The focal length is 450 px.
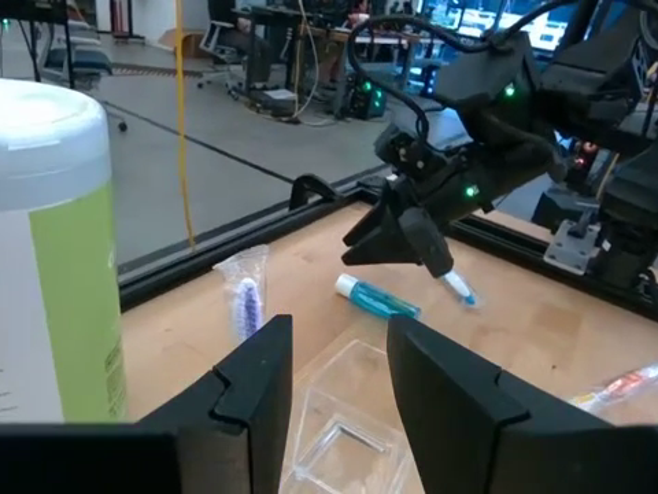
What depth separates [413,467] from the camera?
312 mm

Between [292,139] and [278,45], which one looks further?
[278,45]

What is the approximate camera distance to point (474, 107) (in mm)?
341

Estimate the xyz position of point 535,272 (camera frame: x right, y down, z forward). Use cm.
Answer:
(27.2, 3.4, 60.8)

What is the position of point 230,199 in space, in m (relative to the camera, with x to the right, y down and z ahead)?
(-0.616, -0.295, 2.735)

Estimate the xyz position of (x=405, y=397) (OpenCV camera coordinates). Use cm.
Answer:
(1.6, 3.1, 9.3)

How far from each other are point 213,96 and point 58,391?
5229 mm

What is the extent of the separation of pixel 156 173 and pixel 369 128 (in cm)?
264.6

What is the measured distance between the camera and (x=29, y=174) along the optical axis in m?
0.167

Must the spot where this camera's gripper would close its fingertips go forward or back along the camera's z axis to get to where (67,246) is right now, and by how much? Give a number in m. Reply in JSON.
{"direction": "forward", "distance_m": 0.082}

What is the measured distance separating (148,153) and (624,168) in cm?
317.6

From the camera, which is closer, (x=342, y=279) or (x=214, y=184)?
(x=342, y=279)

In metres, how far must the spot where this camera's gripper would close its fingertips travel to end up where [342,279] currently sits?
0.367

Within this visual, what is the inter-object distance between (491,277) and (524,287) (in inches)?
1.58

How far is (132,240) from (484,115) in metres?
2.090

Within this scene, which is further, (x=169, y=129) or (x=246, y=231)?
(x=169, y=129)

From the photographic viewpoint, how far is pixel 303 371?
1.223 feet

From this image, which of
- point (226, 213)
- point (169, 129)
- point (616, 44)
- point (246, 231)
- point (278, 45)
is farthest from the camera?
point (278, 45)

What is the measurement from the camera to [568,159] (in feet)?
1.303

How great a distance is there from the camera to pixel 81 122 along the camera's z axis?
18.8 centimetres

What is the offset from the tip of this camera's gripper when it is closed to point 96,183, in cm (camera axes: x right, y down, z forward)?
(-11.0, -5.0, 8.8)

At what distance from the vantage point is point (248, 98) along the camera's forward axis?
475.7cm

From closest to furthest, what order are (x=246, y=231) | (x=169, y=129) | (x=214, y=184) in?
(x=246, y=231) → (x=214, y=184) → (x=169, y=129)

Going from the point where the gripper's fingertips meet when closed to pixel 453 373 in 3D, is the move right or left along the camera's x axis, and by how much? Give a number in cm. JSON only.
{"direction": "right", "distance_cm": 1.8}

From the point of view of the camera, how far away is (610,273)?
22.65 inches

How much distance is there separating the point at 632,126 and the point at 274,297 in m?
0.423

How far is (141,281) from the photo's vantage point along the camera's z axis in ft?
1.349
